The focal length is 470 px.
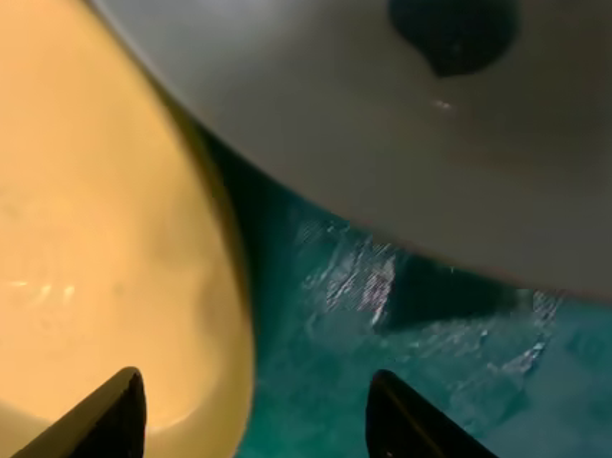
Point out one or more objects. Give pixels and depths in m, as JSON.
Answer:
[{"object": "tray floor", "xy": [318, 384], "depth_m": 0.125}]

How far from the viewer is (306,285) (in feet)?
0.369

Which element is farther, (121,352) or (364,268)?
(121,352)

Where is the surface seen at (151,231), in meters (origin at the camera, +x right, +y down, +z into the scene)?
(-0.038, 0.001, 0.110)

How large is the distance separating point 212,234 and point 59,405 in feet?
0.333

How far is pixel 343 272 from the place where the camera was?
0.356 ft

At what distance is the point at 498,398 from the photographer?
0.112 m

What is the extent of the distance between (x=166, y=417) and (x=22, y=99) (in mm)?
97

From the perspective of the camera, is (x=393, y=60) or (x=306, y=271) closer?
(x=393, y=60)

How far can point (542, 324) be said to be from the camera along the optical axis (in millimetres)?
102

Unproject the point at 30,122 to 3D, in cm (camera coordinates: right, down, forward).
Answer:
(-6.7, -2.6, 10.6)

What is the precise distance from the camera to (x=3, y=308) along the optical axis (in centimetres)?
13.9

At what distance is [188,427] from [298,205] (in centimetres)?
7.6

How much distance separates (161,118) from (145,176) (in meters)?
0.016

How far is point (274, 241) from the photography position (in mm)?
109

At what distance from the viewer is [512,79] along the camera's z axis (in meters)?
0.078

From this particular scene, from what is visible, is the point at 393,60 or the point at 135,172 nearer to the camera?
the point at 393,60

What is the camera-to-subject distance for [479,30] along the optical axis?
0.077 metres
